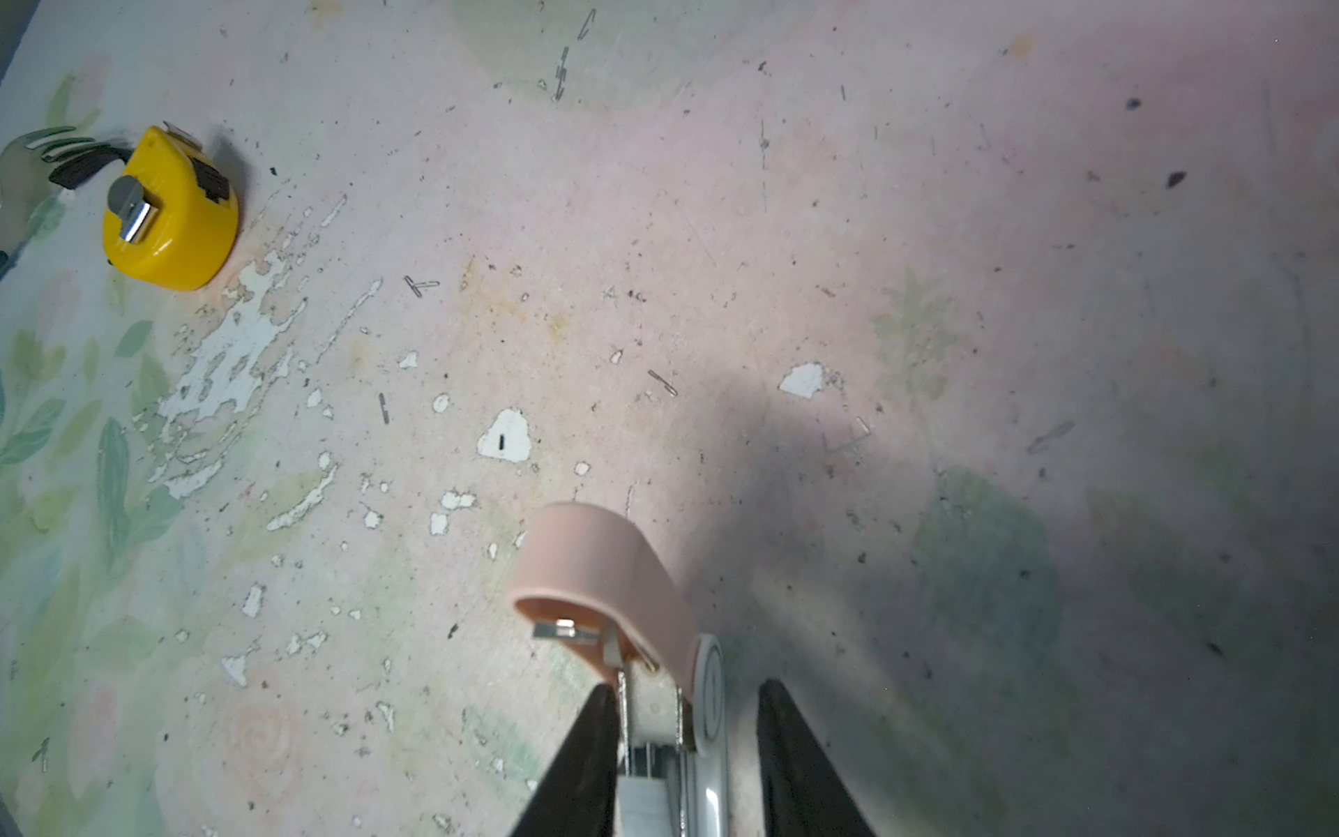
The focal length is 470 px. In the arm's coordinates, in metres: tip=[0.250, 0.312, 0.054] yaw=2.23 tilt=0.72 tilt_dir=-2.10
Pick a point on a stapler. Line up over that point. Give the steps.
Stapler: at (602, 579)
Spot straight below the gripper: (691, 689)
Error right in the image ≈ -0.004 m
Error up in the image ≈ 0.024 m
Image right, in the arm's axes = (cos(yaw), sin(yaw)) = (cos(2.23), sin(2.23)) = (-0.612, 0.790)
Image up, in the arm's axes = (-sin(yaw), cos(yaw)) = (-0.790, -0.612)
Move = error right · image right + error up · image up = -0.004 · (-0.612, 0.790) + 0.024 · (-0.790, -0.612) = (-0.017, -0.018) m
Goal = tip + move = (0.250, 0.312) + (-0.017, -0.018) = (0.233, 0.294) m
Distance to move = √((-0.017)² + (-0.018)²) = 0.025 m
Lined up before the move (within 0.02 m)? 0.025 ≥ 0.02, so no
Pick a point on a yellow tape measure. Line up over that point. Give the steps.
Yellow tape measure: at (169, 210)
Spot straight below the gripper: (691, 689)
Error right in the image ≈ -0.231 m
Error up in the image ≈ 0.160 m
Image right, in the arm's axes = (cos(yaw), sin(yaw)) = (cos(2.23), sin(2.23)) = (-0.612, 0.790)
Image up, in the arm's axes = (-sin(yaw), cos(yaw)) = (-0.790, -0.612)
Move = error right · image right + error up · image up = -0.231 · (-0.612, 0.790) + 0.160 · (-0.790, -0.612) = (0.015, -0.280) m
Goal = tip + move = (0.250, 0.312) + (0.015, -0.280) = (0.265, 0.032) m
Distance to move = √(0.015² + (-0.280)²) = 0.280 m
Lined up before the move (within 0.02 m)? 0.280 ≥ 0.02, so no
